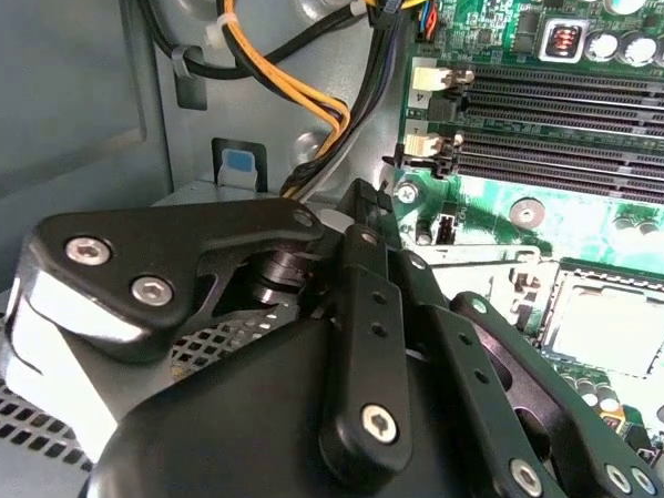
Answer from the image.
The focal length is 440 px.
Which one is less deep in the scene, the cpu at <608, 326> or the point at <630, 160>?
the point at <630, 160>

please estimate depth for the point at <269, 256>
0.110 meters

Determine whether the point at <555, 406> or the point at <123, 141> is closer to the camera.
the point at <555, 406>

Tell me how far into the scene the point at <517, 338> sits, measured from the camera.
0.111 meters

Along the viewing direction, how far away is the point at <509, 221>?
0.157 meters

